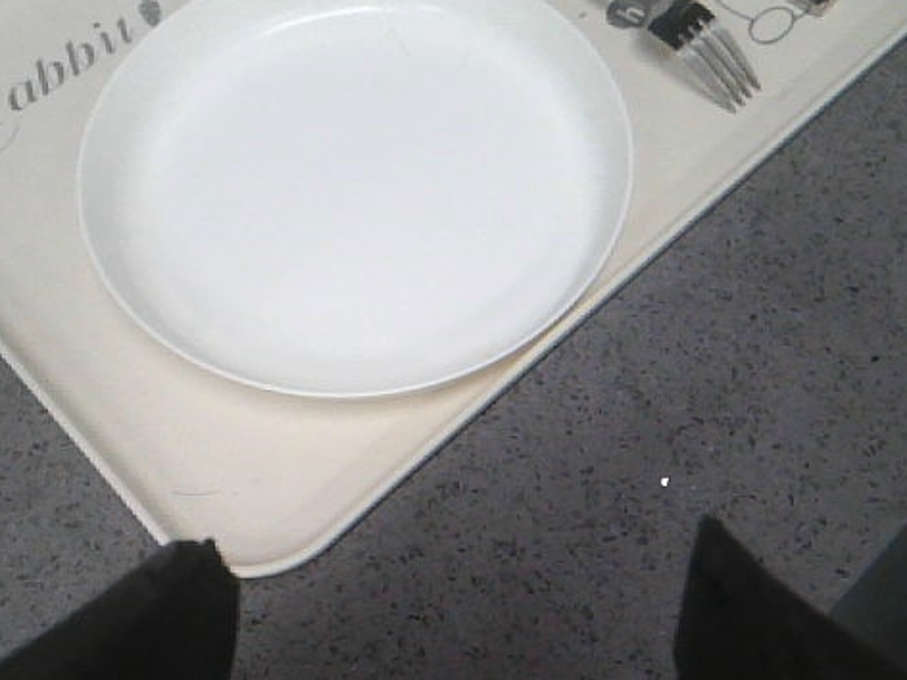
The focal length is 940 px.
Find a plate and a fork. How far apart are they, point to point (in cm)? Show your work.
Plate: at (354, 189), depth: about 33.3 cm
Fork: at (675, 18), depth: about 34.8 cm
Difference across the image: about 13.4 cm
Depth difference = 34.8 - 33.3 = 1.5 cm
Straight-line distance = sqrt(difference across the image^2 + depth difference^2) = sqrt(13.4^2 + 1.5^2) = 13.5 cm
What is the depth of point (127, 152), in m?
0.332
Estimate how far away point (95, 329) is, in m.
0.313
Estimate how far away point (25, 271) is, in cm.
32.3
